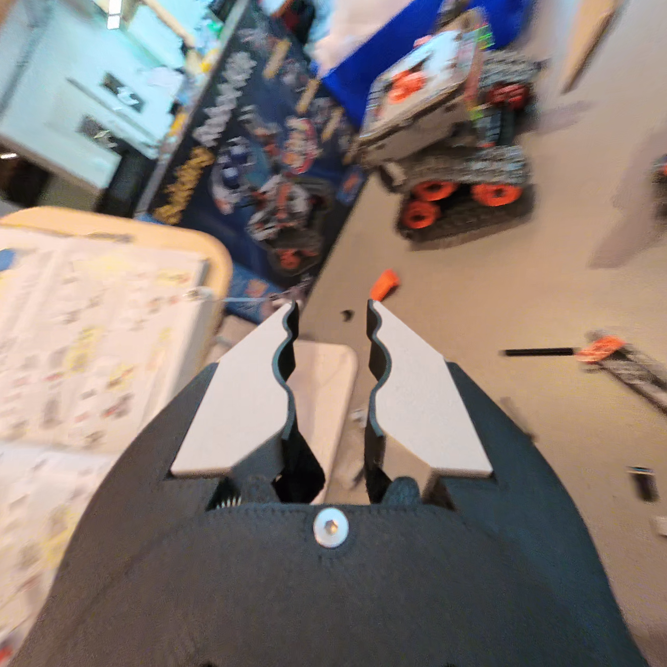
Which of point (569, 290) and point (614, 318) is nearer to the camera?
point (614, 318)

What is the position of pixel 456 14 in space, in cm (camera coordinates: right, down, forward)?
(10.1, -26.0, 22.9)

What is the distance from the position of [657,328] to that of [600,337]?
27 mm

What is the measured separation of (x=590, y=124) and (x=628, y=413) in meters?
0.245

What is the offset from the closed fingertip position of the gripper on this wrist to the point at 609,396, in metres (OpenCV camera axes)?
(0.178, 0.056, 0.029)

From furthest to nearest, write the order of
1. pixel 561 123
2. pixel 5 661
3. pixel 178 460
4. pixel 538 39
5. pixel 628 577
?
pixel 538 39
pixel 561 123
pixel 5 661
pixel 628 577
pixel 178 460

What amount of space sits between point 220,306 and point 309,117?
0.275 meters

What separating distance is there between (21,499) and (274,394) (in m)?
0.237

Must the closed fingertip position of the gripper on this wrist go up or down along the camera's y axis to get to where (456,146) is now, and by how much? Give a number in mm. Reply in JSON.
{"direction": "up", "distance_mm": 149}

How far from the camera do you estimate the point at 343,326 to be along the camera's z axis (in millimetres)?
364

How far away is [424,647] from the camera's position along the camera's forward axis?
3.7cm

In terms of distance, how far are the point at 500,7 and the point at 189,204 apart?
40.1 centimetres

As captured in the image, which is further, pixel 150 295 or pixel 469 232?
pixel 469 232

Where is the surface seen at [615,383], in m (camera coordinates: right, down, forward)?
(0.183, 0.032, 0.181)

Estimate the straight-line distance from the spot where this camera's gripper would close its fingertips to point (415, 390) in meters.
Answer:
0.080

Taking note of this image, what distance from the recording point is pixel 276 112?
333mm

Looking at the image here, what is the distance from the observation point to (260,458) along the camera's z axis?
0.218 ft

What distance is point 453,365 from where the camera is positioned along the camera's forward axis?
9.1 cm

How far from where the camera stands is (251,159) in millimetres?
334

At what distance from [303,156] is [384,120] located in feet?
0.502

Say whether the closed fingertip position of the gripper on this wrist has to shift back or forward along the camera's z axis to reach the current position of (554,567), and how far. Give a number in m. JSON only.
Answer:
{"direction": "back", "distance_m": 0.104}

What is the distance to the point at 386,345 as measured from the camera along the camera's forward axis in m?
0.101

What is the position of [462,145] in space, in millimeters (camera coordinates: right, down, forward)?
(113, -165, 245)

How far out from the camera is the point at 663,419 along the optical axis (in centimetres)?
16.3

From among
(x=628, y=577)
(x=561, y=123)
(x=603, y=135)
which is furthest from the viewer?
(x=561, y=123)

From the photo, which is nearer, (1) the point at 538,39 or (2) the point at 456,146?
(2) the point at 456,146

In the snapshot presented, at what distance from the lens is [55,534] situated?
182 millimetres
